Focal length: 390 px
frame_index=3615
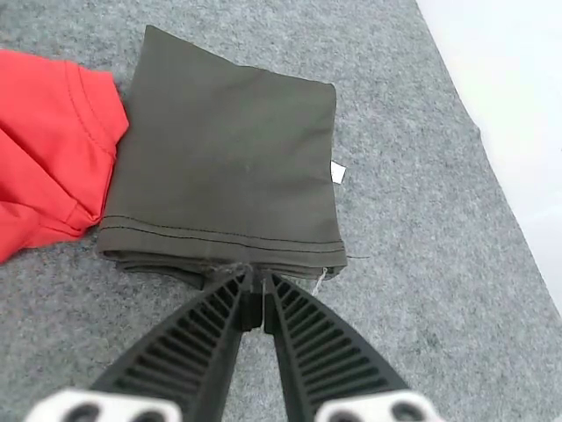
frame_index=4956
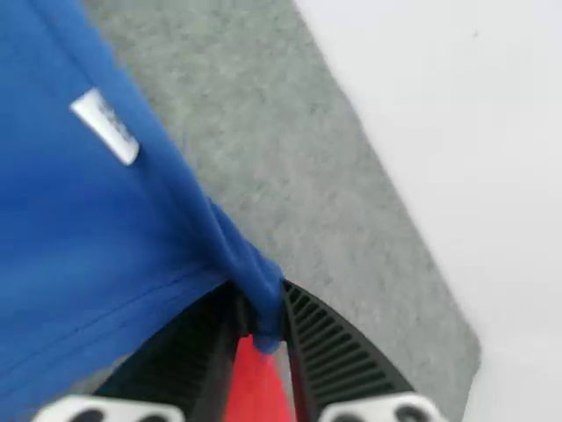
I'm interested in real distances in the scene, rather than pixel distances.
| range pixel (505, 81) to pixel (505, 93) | 1 cm |
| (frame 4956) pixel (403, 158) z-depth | 41 cm |
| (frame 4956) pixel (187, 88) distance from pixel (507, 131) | 26 cm |
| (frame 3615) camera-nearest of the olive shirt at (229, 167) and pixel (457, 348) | The olive shirt at (229, 167) |
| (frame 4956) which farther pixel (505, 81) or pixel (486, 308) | Pixel (486, 308) |
